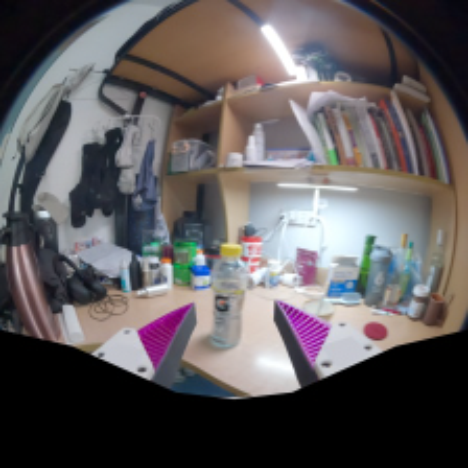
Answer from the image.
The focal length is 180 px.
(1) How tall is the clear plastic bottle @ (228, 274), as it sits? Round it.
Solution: It stands 0.22 metres high.
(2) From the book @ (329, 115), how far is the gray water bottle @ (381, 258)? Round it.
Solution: 0.54 metres
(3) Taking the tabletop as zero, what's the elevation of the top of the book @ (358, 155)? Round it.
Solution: It reaches 0.69 metres.
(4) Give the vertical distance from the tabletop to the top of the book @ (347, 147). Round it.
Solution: Its top is 0.70 metres up.
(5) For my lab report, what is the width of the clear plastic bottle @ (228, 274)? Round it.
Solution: Best guess: 0.06 metres.
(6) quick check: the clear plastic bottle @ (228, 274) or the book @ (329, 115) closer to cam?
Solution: Going with the clear plastic bottle.
